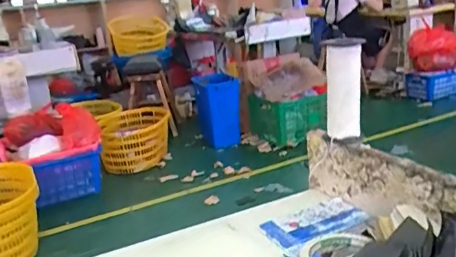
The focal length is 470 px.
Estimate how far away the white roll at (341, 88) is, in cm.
67.4
